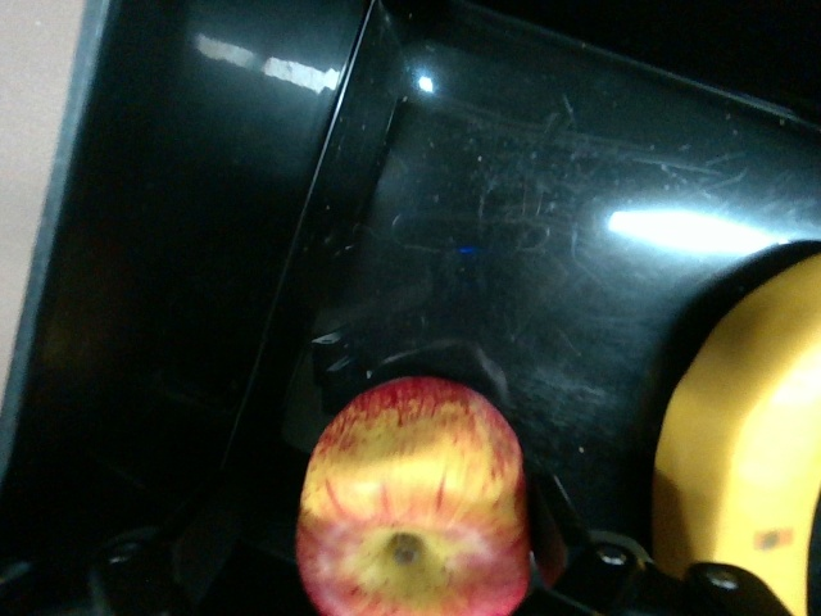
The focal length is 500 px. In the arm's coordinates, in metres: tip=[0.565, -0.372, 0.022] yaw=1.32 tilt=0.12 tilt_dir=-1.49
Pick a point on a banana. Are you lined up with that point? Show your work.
Banana: pixel (744, 438)
Where the gripper would land: (383, 501)
Gap right in the image ≈ 0.104 m
Gap up in the image ≈ 0.029 m
Image right, in the arm's axes = (cos(yaw), sin(yaw)) = (cos(1.32), sin(1.32)) = (0.248, 0.969)
Image up, in the arm's axes = (-sin(yaw), cos(yaw)) = (-0.969, 0.248)
Move = gap right × image right + gap up × image up = 0.104 × (0.248, 0.969) + 0.029 × (-0.969, 0.248) = (-0.002, 0.108) m
Goal = tip + move = (0.565, -0.372) + (-0.002, 0.108) = (0.563, -0.264) m
Length of the move = √((-0.002)² + 0.108²) = 0.108 m
Lined up (within 0.02 m)? 0.108 ≥ 0.02, so no
